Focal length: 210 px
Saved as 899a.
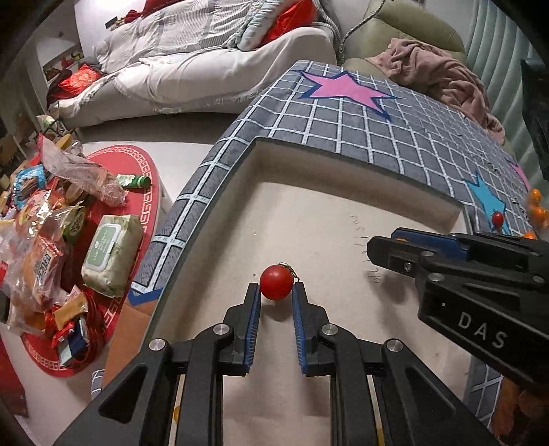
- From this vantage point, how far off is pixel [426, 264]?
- 7.5 cm
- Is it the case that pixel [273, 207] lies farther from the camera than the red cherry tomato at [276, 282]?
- Yes
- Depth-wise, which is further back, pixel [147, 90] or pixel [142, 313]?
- Pixel [147, 90]
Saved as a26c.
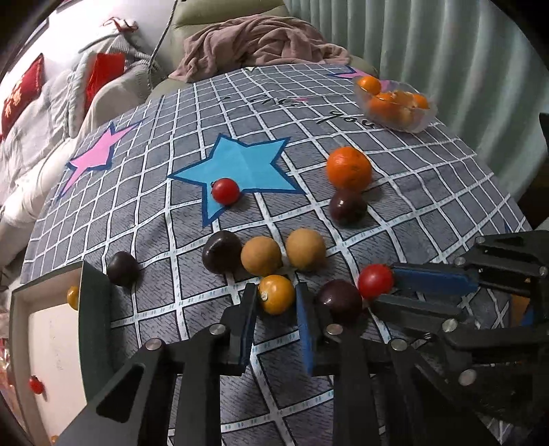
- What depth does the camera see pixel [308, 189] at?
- 17.4 cm
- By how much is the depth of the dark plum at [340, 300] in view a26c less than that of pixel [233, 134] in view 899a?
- 10.5 cm
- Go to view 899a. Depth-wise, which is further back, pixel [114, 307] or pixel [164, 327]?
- Pixel [114, 307]
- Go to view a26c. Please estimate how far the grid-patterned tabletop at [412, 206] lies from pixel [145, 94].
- 100.2 cm
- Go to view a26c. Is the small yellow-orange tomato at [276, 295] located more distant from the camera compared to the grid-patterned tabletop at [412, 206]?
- No
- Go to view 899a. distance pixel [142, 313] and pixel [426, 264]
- 17.2 cm
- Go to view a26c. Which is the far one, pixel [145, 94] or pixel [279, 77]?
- Pixel [145, 94]
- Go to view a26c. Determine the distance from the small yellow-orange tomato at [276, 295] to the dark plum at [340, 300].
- 3.4 cm
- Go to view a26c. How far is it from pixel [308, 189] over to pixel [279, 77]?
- 33.5 cm
